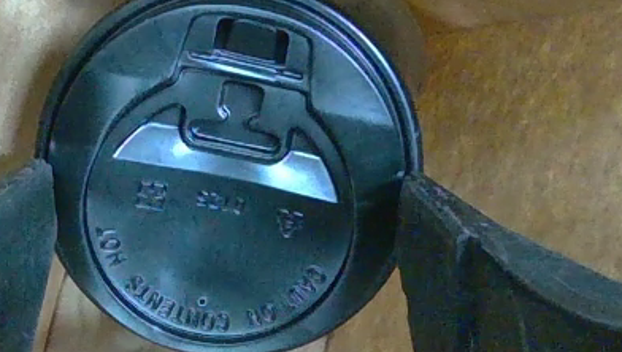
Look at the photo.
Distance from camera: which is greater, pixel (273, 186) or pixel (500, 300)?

Pixel (273, 186).

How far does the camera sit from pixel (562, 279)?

8.9 centimeters.

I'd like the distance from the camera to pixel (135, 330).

15.0 centimeters.

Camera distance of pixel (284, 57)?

14.3 centimeters.

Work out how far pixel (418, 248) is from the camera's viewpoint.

13.0 centimeters.

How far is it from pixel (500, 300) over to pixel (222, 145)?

7.1 centimeters.

